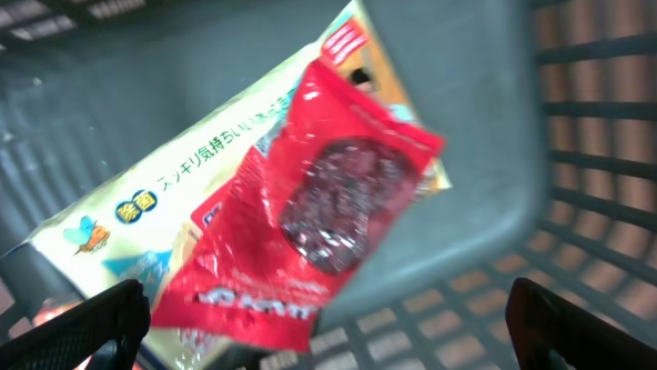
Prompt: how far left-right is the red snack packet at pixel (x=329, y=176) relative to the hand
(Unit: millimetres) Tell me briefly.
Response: It comes to 1 mm right.

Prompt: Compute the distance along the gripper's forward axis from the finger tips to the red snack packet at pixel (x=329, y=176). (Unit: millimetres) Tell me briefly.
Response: Looks like 100 mm.

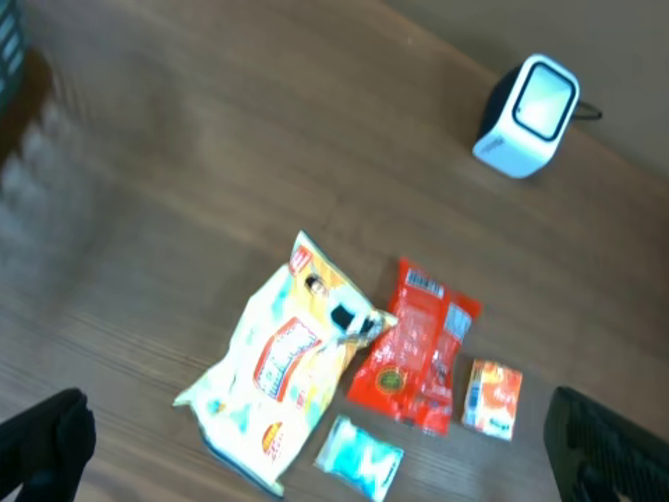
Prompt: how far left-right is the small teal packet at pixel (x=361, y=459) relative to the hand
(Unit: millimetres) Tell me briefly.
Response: It comes to 39 mm right.

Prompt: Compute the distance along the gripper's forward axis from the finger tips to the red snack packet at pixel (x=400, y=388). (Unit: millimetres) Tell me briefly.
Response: Looks like 280 mm.

